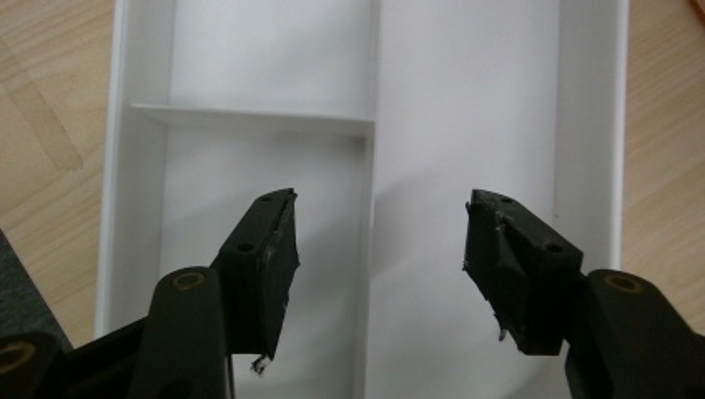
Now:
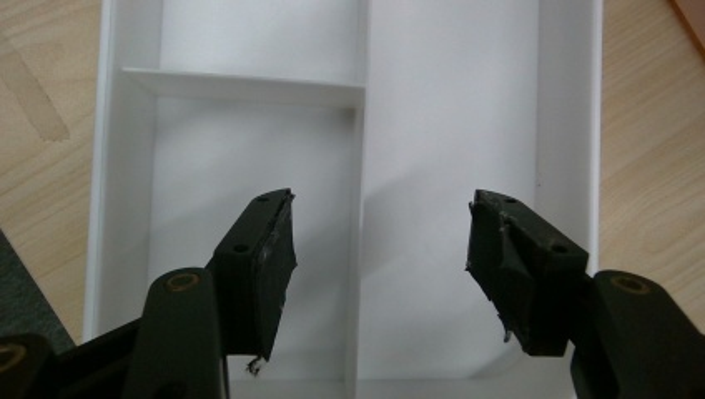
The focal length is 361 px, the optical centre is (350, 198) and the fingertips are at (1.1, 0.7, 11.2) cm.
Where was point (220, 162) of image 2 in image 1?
[229, 186]
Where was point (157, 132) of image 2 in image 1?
[167, 159]
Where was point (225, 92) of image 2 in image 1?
[234, 122]
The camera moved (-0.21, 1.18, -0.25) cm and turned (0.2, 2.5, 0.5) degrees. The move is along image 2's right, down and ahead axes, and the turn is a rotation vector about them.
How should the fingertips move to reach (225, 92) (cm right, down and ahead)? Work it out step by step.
In image 1: (234, 122)
Lens distortion: small
Corrected for the turn = (234, 122) rotated by (-0.2, -2.5, -0.5) degrees = (216, 123)
Disparity in y = 123 - 92 = 31 px
Pixels from centre = 123 - 198 = -75 px
Depth = (focal length * move down - pixels from centre * move ahead) / disparity = (361 * 1.18 - (-75) * (-0.25)) / 31 = (425.98 - 18.75) / 31 = 407.23 / 31 = 13.1 cm
Right of the camera = (x - centre x) * depth / focal length = (225 - 350) * 13.1 / 361 = -4.5 cm
Down from the camera = (y - centre y) * depth / focal length = (92 - 198) * 13.1 / 361 = -3.8 cm
Offset = (right, down, depth) - fingertips = (-4.5, -3.8, 13.1) - (1.1, 0.7, 11.2) = (-5.6, -4.5, 1.9) cm
Would the fingertips close on that exact spot? no
